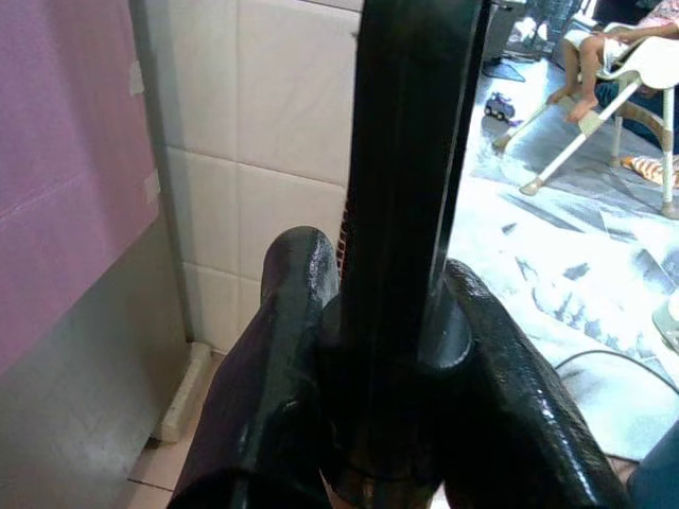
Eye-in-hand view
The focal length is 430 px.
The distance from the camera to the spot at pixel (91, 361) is 0.52 m.
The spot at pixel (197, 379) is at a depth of 0.86 m.
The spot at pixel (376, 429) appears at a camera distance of 0.06 m.
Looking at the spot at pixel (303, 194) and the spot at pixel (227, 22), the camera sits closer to the spot at pixel (227, 22).
